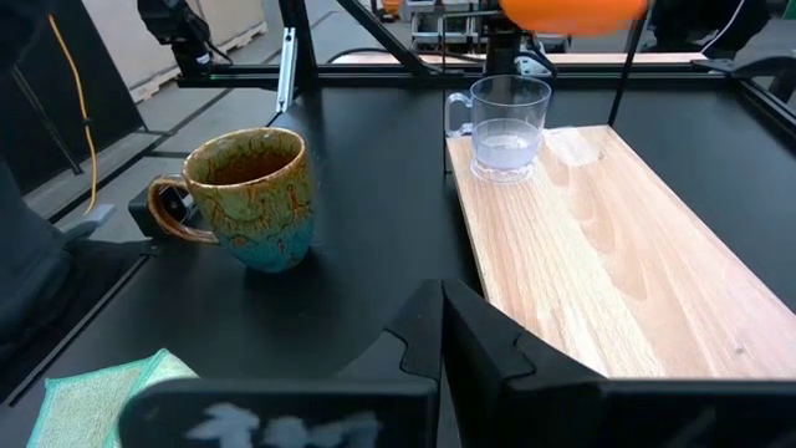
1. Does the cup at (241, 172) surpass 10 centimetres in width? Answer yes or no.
Yes
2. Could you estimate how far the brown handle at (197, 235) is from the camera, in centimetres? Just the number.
37.9
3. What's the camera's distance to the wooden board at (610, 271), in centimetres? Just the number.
30.7
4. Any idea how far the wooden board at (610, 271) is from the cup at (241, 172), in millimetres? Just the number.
334
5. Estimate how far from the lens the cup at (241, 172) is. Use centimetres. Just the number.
38.5
